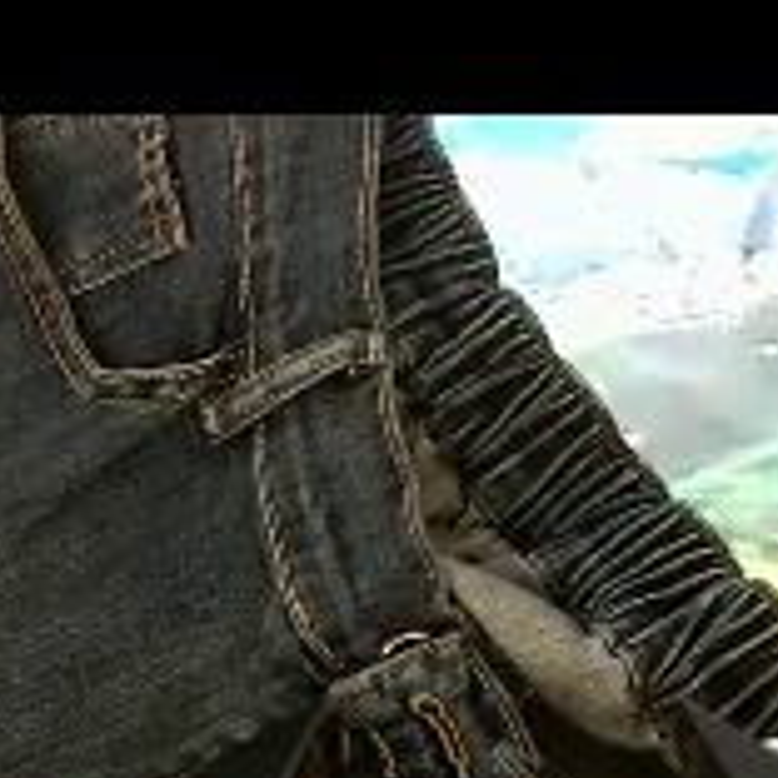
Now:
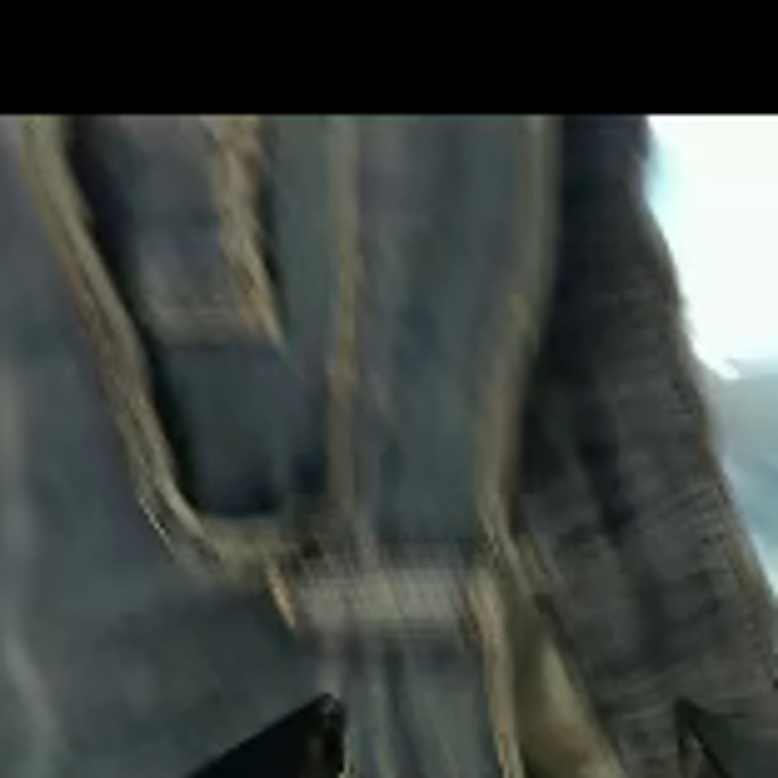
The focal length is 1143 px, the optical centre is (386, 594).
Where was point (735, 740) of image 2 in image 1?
on the gripper
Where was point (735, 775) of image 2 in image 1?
on the gripper
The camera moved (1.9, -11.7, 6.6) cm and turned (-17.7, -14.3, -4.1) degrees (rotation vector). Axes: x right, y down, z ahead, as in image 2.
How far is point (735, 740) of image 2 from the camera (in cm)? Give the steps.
Same point in image 1: it moves with the camera, so can't triangulate
Depth ≈ 14.8 cm
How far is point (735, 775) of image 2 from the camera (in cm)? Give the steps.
Same point in image 1: it moves with the camera, so can't triangulate
Depth ≈ 13.6 cm
